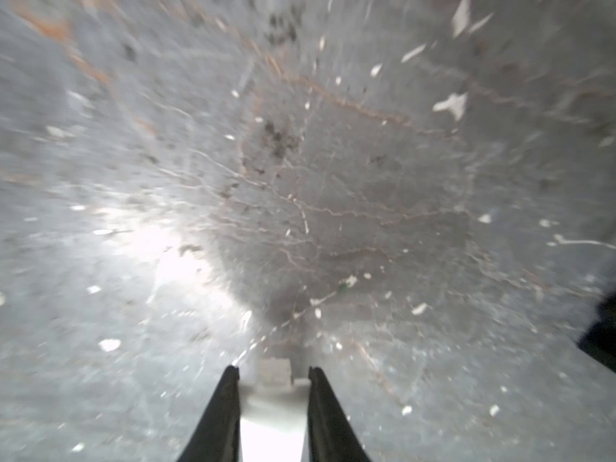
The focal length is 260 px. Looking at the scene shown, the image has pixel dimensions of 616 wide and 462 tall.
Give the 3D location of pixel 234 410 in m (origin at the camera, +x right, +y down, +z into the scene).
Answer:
(-0.022, 0.049, 0.073)

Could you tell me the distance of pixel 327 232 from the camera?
10.8cm

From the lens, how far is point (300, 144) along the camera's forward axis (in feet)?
0.31

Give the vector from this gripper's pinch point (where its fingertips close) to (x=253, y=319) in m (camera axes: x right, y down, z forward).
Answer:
(-0.012, -0.013, 0.023)

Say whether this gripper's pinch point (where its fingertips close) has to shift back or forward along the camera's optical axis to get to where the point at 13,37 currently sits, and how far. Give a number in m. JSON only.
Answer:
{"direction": "back", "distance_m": 0.024}

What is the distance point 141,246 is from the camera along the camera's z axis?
0.318 feet

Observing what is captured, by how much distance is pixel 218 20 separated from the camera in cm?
7.8

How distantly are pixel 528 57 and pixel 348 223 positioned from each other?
0.261ft

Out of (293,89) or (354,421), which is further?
(354,421)

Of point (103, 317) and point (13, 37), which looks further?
point (103, 317)

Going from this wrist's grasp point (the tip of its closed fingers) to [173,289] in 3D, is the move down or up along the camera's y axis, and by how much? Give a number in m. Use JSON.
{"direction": "up", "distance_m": 0.027}

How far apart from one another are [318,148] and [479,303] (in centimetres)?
10.3

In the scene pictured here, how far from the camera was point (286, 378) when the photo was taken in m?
0.09

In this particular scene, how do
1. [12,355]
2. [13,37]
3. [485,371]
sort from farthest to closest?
[485,371] → [12,355] → [13,37]

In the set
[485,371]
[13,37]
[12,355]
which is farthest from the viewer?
[485,371]

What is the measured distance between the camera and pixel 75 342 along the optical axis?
0.11m

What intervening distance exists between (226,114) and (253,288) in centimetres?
6.6

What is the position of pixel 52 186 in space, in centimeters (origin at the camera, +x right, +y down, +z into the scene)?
(-9.4, -1.5, 8.4)

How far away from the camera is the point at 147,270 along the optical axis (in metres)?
0.10

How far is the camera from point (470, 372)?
147mm

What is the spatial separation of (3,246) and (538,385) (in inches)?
10.38

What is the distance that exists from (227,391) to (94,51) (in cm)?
10.9

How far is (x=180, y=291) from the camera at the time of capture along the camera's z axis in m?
0.11

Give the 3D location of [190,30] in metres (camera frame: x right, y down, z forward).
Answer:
(-0.037, -0.059, 0.078)

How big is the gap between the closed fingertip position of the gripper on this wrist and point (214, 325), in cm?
3.8

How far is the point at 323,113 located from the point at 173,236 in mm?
72

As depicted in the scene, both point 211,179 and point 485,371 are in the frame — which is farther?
point 485,371
